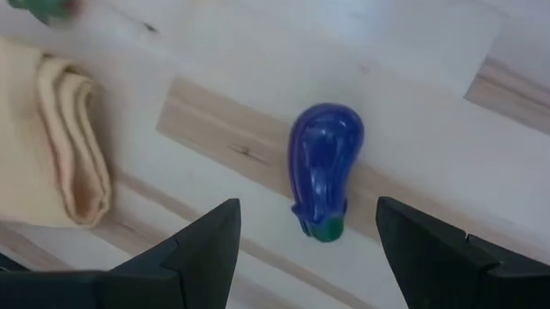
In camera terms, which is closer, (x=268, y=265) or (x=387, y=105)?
(x=387, y=105)

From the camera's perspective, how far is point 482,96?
146mm

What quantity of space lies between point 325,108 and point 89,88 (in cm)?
14.0

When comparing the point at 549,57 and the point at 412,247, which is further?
the point at 549,57

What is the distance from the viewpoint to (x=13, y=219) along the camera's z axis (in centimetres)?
20.0

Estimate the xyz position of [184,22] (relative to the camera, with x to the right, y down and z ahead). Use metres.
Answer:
(-0.052, -0.077, 0.173)

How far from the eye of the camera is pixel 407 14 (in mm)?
148

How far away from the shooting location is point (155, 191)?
19.1 centimetres

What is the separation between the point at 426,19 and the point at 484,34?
0.029m

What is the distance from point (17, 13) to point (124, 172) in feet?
0.405

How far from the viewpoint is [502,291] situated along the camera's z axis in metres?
0.051

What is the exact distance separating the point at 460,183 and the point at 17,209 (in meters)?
0.271

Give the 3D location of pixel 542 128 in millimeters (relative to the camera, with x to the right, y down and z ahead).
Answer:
(133, -13, 142)

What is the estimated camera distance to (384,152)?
6.27 inches

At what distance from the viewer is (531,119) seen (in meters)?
0.143

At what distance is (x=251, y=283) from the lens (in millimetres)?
186

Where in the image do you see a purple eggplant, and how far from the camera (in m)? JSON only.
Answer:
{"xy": [325, 165], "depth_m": 0.141}

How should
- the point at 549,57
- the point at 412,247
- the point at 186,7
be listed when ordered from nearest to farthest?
1. the point at 412,247
2. the point at 549,57
3. the point at 186,7
